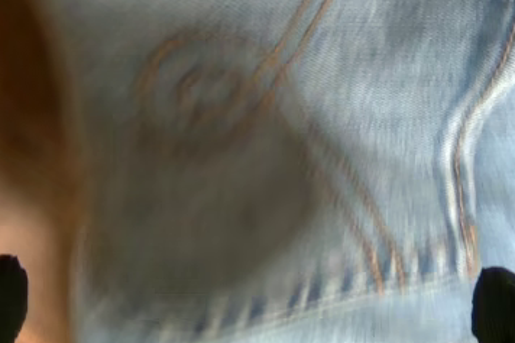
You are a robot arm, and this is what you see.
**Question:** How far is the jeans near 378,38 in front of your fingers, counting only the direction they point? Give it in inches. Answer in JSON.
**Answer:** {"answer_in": 1.5}

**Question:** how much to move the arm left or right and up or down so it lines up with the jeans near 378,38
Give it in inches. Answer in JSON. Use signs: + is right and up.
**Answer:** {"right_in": 1.2, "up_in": 1.6}

